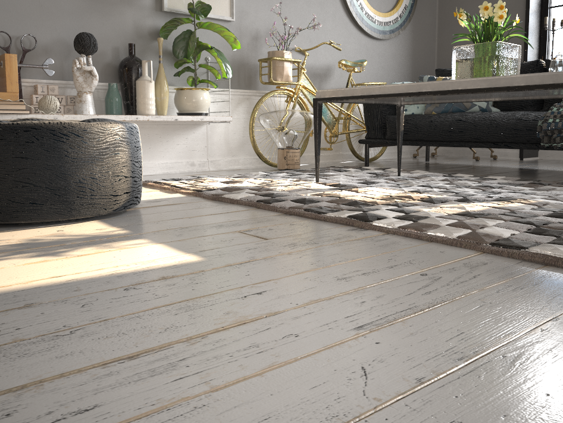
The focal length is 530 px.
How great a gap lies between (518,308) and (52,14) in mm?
3030

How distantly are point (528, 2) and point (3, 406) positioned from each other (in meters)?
5.20

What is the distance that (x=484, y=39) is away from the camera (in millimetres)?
2341

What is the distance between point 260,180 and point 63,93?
133 centimetres

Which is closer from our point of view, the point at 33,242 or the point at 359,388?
the point at 359,388

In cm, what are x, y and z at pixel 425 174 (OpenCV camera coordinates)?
(89, -23, 326)

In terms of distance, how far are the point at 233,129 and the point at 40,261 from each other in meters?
2.78

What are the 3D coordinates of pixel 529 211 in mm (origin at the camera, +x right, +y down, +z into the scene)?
(866, 0, 1855)

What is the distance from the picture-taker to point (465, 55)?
2.34m

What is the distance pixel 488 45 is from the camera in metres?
2.25

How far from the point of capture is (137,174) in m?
1.98

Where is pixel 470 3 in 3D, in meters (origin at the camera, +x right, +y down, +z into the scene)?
(1.86, -2.05, 5.10)

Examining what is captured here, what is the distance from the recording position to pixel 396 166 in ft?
13.7

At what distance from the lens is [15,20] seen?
290 centimetres

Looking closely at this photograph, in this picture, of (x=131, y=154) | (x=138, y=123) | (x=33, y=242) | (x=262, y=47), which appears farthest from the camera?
(x=262, y=47)

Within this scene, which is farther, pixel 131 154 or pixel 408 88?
pixel 408 88

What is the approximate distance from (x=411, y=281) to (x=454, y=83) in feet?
4.17

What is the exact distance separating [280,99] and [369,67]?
3.68 feet

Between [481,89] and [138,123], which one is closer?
[481,89]

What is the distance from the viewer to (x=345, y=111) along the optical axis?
4.37 meters

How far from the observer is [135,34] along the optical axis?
11.0 ft

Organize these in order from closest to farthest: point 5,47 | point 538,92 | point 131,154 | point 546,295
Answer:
point 546,295
point 131,154
point 538,92
point 5,47

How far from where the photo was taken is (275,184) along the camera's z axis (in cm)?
271
